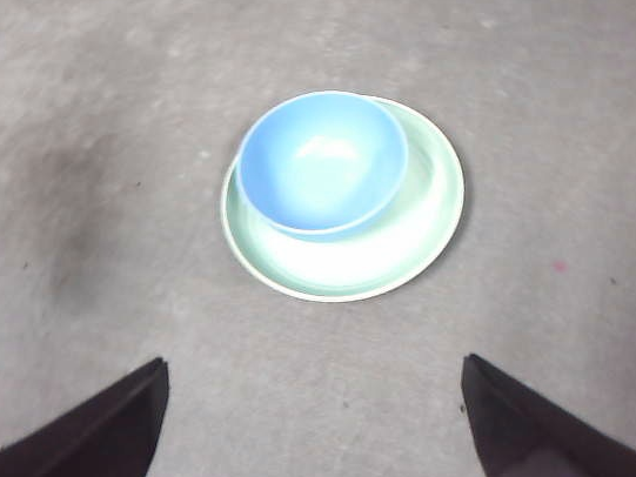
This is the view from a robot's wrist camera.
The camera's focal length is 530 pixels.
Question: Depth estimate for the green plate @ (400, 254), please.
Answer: 42.5 centimeters

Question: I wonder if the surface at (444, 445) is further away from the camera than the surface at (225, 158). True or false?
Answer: False

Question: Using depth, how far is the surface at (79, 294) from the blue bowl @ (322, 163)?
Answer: 24.2 centimeters

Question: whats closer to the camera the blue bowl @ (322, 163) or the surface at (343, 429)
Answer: The surface at (343, 429)

